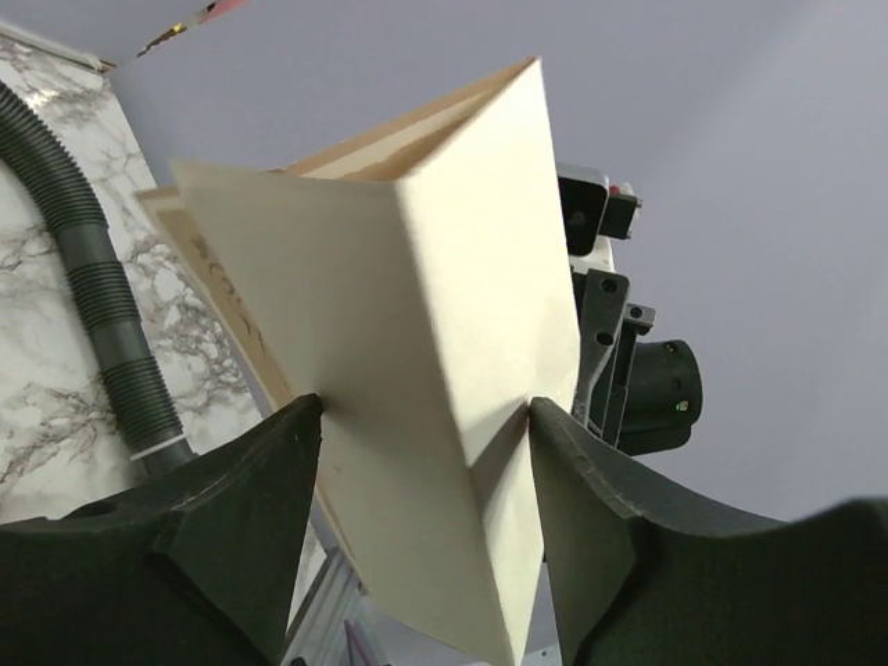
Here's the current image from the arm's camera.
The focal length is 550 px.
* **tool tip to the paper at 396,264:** 6 cm.
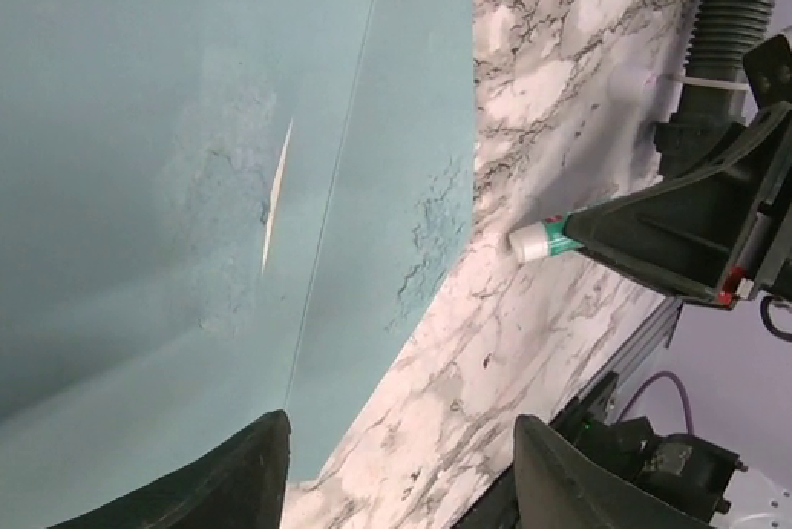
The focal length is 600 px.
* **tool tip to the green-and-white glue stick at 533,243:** 20 cm.
